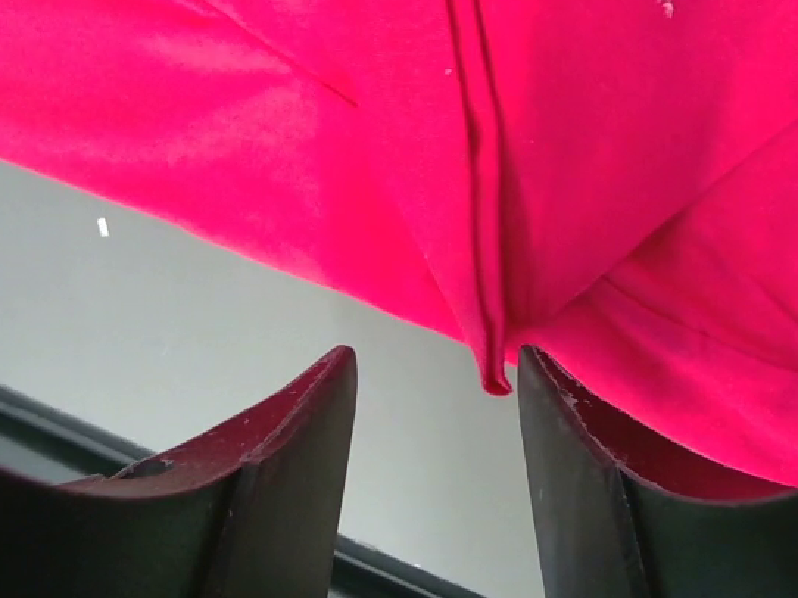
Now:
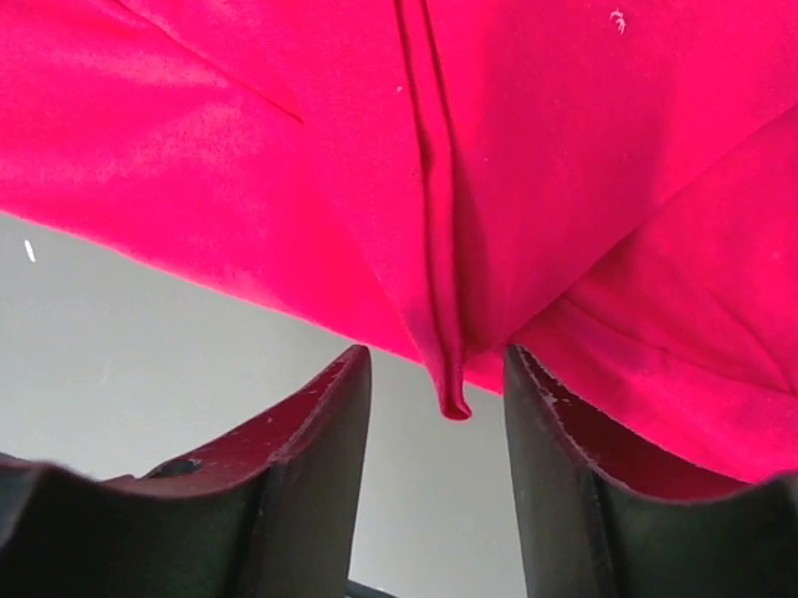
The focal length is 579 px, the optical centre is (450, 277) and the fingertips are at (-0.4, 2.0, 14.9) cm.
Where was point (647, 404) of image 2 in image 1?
[685, 387]
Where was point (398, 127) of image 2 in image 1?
[446, 109]
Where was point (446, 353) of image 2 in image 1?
[489, 331]
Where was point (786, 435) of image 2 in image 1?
out of view
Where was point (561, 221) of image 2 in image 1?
[605, 203]
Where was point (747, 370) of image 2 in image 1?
[789, 357]
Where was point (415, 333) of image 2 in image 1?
[460, 312]
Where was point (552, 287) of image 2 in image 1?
[594, 269]
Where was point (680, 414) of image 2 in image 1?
[720, 399]
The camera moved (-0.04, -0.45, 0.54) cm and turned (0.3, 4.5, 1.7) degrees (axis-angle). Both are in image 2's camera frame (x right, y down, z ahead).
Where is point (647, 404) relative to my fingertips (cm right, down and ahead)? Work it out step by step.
In image 1: (685, 387)
Lens distortion: small
Without the rotation = (685, 387) rotated by (-0.3, -4.5, -1.7) degrees = (637, 381)
Parallax in y = 381 - 404 = -23 px
Pixels from centre = 381 - 277 = 104 px
Depth = (focal length × move down - pixels from centre × move ahead) / parallax = (579 × (-0.45) - 104 × 0.54) / (-23) = (-260.55 - 56.16) / (-23) = -316.71 / (-23) = 13.8 cm
Right of the camera = (x - centre x) × depth / focal length = (647 - 450) × 13.8 / 579 = 4.7 cm
Down from the camera = (y - centre y) × depth / focal length = (404 - 277) × 13.8 / 579 = 3.0 cm
From the fingertips = (right, down, depth) - fingertips = (4.7, 3.0, 13.8) - (-0.4, 2.0, 14.9) = (5.1, 1.0, -1.1) cm
If I closed now, would that point be between the fingertips? no
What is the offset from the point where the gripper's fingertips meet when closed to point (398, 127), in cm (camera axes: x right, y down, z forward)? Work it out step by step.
In image 1: (446, 109)
Lens distortion: small, but there's too little parallax to triangulate reliably
Depth ≈ 13.4 cm
Right of the camera = (x - centre x) × depth / focal length = (398 - 450) × 13.4 / 579 = -1.2 cm
Down from the camera = (y - centre y) × depth / focal length = (127 - 277) × 13.4 / 579 = -3.5 cm
From the fingertips = (right, down, depth) - fingertips = (-1.2, -3.5, 13.4) - (-0.4, 2.0, 14.9) = (-0.8, -5.5, -1.5) cm
If I closed now, would that point be between the fingertips? no
